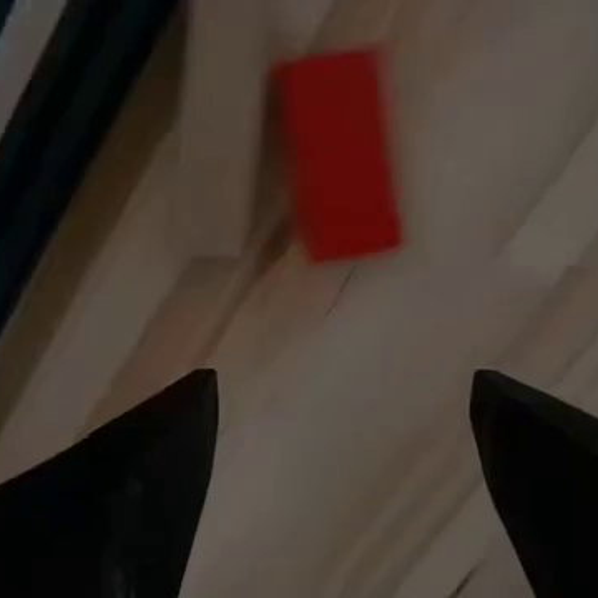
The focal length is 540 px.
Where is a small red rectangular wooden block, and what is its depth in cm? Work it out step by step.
Location: (338, 153)
Edge pixels: (323, 54), (347, 258)
Size in the image = sqrt((347 - 323)**2 + (258 - 54)**2) = 205 px
Actual size ~ 5.9 cm
Depth = focal length * actual size / size in the image = 540 * 5.9 / 205 = 15.5 cm
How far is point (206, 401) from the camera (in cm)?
9.5
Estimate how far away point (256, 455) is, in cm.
20.0
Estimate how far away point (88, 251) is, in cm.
18.1
